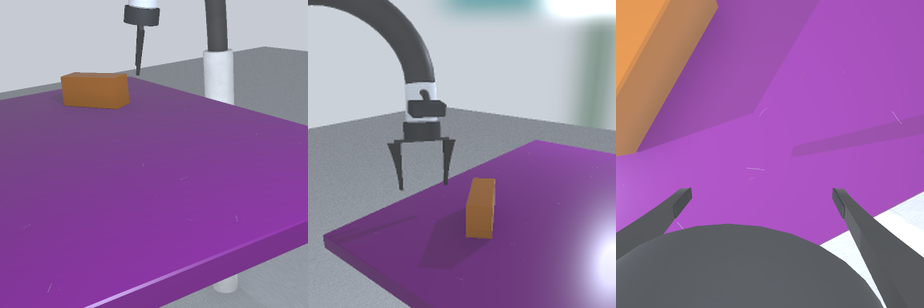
nearest to cam (the point at column 887, row 190|the block at pixel column 626, row 68) = block at pixel column 626, row 68
sensor-to-point at column 824, row 149 distance (m) = 0.21
3D dist the point at column 681, row 222 to the block at pixel column 626, row 68 (m) = 0.13
line length the point at column 824, row 149 to the point at column 741, row 199 (m) = 0.08
the point at column 891, row 24 depth (from camera) (m) = 0.20
depth to the point at column 741, row 199 (m) = 0.21
the point at column 774, row 141 camera depth (m) = 0.21
